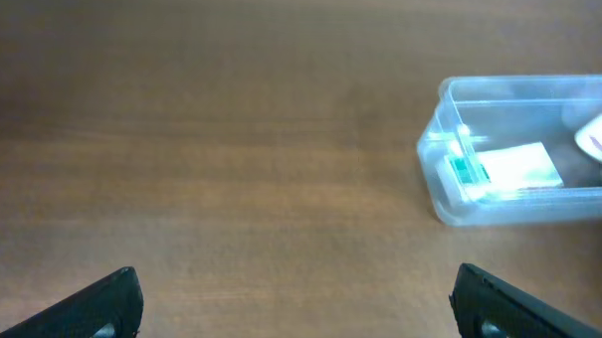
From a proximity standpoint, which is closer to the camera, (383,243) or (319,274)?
(319,274)

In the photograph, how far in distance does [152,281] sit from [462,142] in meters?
0.31

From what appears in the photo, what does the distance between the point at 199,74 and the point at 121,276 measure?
38.6 centimetres

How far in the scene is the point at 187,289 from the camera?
296 mm

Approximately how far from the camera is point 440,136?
0.33 metres

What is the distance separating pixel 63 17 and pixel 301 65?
35.1cm

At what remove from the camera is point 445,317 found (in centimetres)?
30.5

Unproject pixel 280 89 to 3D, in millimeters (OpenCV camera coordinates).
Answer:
(-28, -104, 427)

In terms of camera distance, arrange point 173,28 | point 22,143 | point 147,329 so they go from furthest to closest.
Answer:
1. point 173,28
2. point 22,143
3. point 147,329

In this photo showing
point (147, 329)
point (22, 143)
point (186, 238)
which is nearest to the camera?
point (147, 329)

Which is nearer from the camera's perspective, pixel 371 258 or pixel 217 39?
pixel 371 258

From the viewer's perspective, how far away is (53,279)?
0.29 metres

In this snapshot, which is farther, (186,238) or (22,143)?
(22,143)

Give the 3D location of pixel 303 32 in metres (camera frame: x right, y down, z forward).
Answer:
(0.005, -0.208, 0.490)

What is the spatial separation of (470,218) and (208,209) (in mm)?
271

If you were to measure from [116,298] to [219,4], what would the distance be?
0.52 meters

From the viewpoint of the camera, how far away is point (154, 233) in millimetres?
319

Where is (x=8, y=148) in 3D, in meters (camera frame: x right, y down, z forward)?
(-0.321, -0.022, 0.351)

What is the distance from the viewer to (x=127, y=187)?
341 millimetres

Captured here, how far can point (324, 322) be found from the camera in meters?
0.29

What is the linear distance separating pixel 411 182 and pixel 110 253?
0.32 metres

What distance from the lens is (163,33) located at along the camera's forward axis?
1.516ft

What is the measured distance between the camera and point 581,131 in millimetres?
403
